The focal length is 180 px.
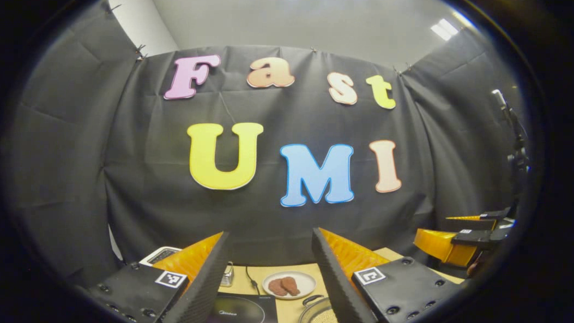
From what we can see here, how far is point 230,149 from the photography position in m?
0.748

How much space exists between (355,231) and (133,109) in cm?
141.9

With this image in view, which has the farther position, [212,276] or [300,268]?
[300,268]

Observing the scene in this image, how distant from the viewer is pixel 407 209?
80.5cm

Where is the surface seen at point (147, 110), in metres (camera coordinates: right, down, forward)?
(-0.756, -0.316, 0.687)

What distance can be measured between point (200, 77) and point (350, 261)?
1107 millimetres

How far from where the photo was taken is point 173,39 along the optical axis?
1476 mm

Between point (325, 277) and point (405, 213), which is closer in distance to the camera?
point (325, 277)

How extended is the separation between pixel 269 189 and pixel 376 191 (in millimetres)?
550

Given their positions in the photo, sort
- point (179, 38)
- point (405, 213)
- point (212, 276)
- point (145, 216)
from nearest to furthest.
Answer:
point (212, 276)
point (145, 216)
point (405, 213)
point (179, 38)

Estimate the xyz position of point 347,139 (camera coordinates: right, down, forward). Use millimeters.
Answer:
(312, -122, 849)

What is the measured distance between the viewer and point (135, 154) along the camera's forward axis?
2.028 ft

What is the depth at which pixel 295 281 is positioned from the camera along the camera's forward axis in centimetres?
54.9

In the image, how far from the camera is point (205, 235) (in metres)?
0.657

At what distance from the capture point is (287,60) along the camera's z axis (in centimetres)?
94.4

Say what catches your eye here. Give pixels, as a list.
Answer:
- black induction cooktop [239,319]

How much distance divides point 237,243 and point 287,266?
0.276 metres

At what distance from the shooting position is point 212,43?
5.792 feet
